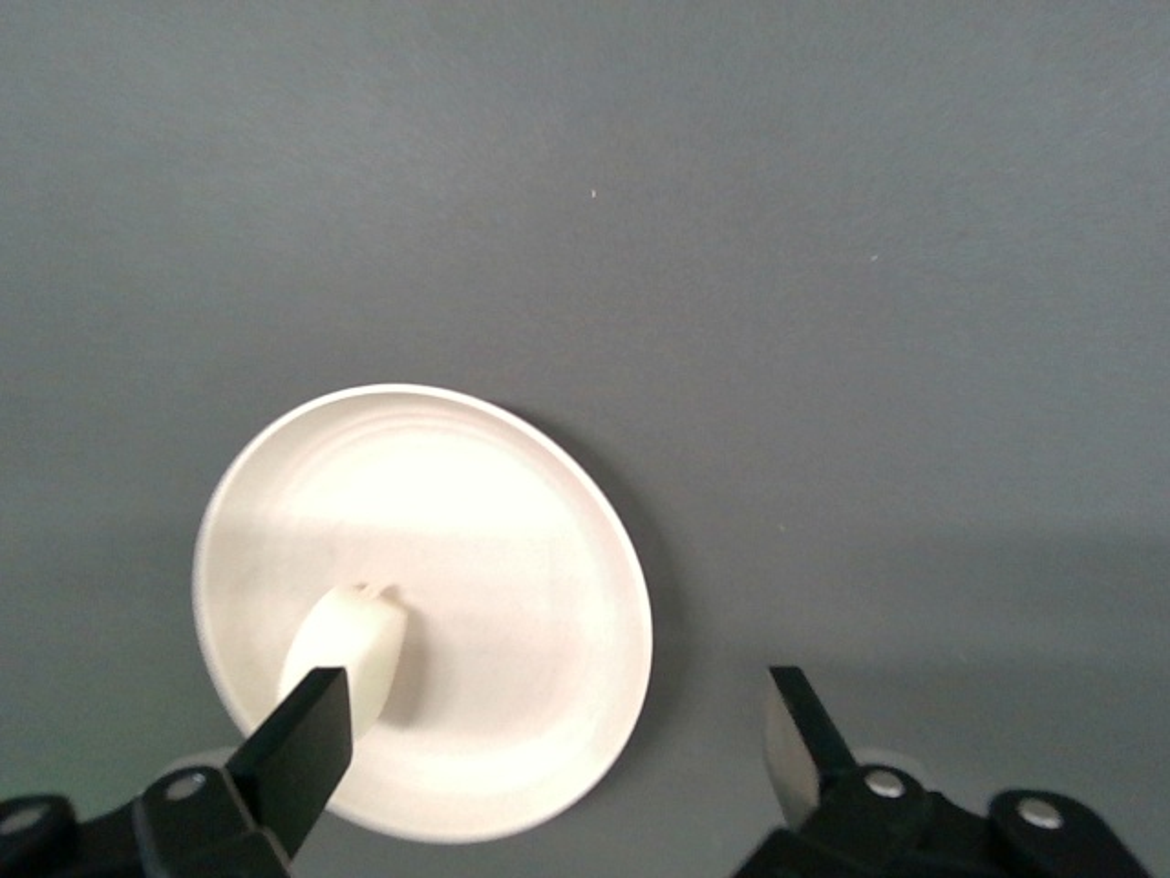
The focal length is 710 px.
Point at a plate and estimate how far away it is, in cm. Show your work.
Pixel: (415, 489)
Edge pixels: (245, 448), (604, 771)
Size in the image = sqrt((604 - 245)^2 + (771 - 448)^2) = 483 px
Physical size: about 19.6 cm
Distance = focal length * physical size / size in the image = 710 * 19.6 / 483 = 28.8 cm
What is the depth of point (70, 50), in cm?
29.6
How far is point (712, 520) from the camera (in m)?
0.286
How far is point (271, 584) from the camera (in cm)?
31.0
